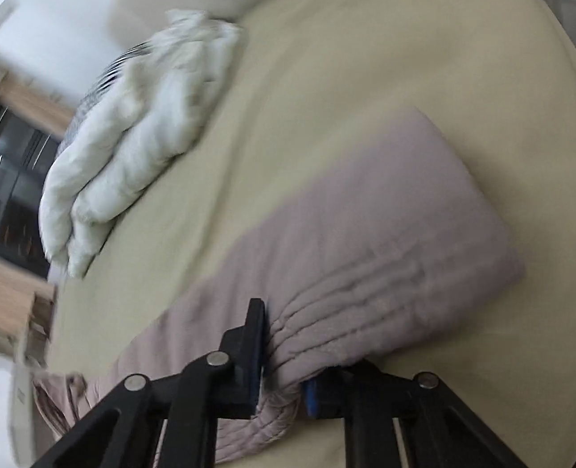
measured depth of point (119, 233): 61.4 centimetres
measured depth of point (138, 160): 48.5 centimetres
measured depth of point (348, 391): 6.9 centimetres
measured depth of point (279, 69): 34.1 centimetres
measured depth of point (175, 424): 5.1 centimetres
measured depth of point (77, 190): 58.1 centimetres
